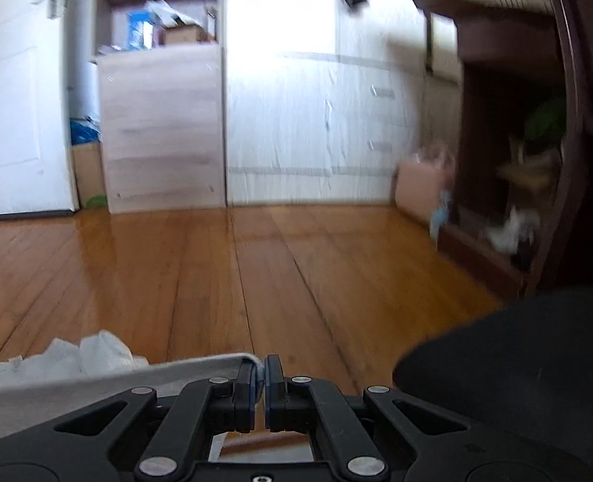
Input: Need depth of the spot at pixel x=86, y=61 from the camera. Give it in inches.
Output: 44.4 in, roughly.
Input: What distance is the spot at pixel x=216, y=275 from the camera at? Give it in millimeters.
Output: Estimated at 729 mm.
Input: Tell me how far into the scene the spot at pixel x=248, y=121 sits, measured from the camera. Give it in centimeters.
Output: Somewhere near 121.2 cm.
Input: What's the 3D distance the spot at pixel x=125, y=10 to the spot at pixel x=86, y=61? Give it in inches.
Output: 10.5 in
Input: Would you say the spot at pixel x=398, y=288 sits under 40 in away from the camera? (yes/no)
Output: Yes.
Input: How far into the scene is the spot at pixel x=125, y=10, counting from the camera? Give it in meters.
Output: 1.111 m or so.
